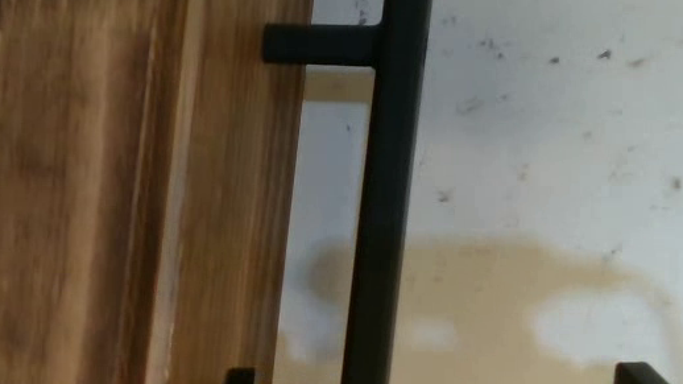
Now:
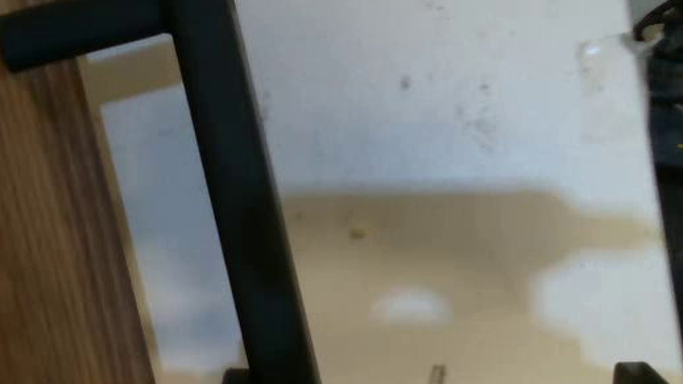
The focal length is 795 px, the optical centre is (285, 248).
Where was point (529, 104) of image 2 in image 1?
out of view
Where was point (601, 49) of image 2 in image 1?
out of view
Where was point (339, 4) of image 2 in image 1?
out of view
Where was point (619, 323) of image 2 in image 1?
out of view
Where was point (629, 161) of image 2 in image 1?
out of view
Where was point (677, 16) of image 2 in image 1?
out of view
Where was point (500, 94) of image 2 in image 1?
out of view
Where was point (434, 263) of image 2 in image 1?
out of view
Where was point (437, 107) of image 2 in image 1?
out of view
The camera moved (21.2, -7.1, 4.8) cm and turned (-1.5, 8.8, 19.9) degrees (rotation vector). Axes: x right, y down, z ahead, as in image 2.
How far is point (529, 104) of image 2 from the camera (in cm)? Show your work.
Match in image 1: out of view, so can't triangulate
Estimated depth ≈ 23.8 cm
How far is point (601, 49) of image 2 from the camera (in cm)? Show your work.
Match in image 1: out of view, so can't triangulate
Estimated depth ≈ 23.4 cm
